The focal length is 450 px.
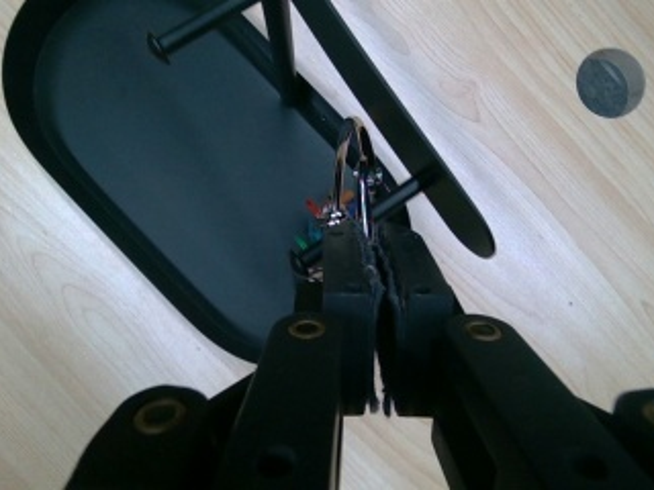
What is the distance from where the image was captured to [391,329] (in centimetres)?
8.5

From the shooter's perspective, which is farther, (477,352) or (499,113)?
(499,113)

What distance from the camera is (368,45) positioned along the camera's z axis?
30.5 cm

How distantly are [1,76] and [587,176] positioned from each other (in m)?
0.408

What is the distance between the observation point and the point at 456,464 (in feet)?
0.223

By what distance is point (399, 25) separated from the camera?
0.306 metres

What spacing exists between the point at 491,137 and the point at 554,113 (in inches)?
1.92

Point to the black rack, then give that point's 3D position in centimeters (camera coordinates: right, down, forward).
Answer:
[381, 96], at (1.4, -3.7, 11.2)

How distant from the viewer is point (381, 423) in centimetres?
30.3

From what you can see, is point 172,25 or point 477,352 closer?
point 477,352

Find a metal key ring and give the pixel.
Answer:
(358,166)

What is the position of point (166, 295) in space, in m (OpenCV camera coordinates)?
(-0.108, 0.034, 0.300)

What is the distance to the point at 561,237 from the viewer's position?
1.009ft

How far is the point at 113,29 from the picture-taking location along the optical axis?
0.299 m

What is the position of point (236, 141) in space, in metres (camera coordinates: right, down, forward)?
(-0.061, -0.070, 0.301)

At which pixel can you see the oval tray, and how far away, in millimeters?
(105, 154), 299 millimeters

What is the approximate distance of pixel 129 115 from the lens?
300 millimetres

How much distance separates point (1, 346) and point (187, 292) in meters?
0.130

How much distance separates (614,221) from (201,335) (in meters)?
0.298
